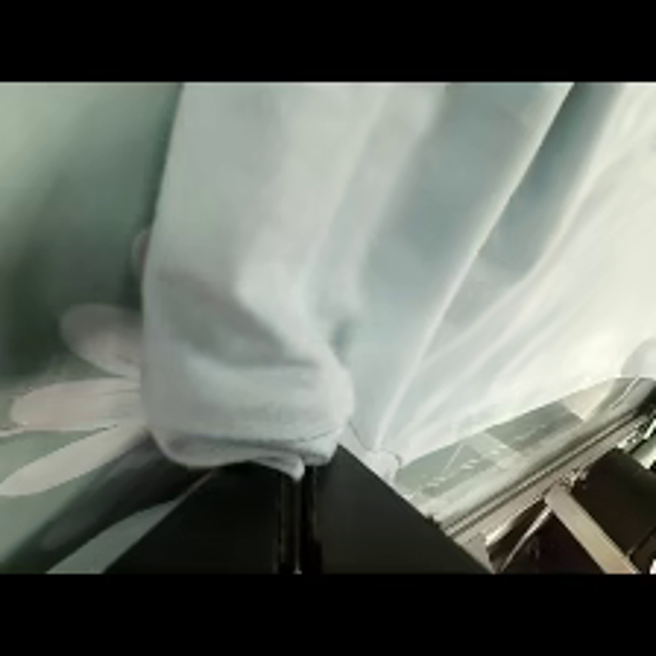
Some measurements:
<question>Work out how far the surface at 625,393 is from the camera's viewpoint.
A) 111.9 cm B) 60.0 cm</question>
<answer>B) 60.0 cm</answer>
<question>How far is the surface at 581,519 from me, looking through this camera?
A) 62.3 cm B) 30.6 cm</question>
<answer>A) 62.3 cm</answer>
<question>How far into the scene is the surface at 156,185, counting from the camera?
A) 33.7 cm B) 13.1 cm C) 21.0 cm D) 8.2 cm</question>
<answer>B) 13.1 cm</answer>
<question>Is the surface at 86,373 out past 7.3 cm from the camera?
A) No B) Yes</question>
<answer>B) Yes</answer>
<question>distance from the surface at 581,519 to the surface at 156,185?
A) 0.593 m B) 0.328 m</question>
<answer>A) 0.593 m</answer>
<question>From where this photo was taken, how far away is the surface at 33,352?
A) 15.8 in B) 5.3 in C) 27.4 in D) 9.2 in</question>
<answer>B) 5.3 in</answer>
